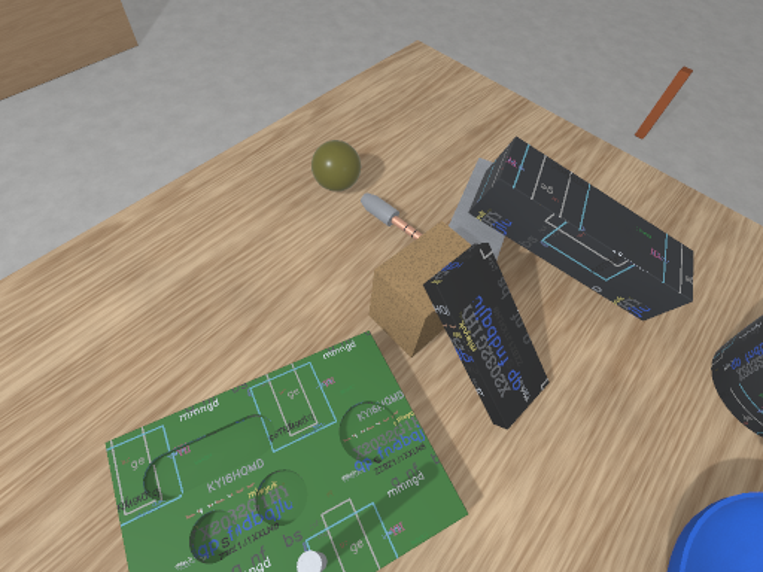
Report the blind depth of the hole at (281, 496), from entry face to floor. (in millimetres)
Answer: 5
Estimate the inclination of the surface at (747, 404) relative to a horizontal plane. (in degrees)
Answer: 83
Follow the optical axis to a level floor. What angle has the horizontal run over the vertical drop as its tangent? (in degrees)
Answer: 32
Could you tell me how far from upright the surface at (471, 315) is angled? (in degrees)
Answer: 48
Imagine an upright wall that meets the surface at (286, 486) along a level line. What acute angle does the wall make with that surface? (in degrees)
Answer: 90
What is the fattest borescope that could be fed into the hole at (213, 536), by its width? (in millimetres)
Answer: 21
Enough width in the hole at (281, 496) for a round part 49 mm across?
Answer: No
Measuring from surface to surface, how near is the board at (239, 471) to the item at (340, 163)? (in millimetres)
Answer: 119
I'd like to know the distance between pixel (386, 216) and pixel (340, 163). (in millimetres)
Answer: 50
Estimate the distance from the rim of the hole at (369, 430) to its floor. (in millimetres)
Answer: 5
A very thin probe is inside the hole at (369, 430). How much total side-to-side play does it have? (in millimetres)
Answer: 32
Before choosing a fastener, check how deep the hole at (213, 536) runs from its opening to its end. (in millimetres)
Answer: 8
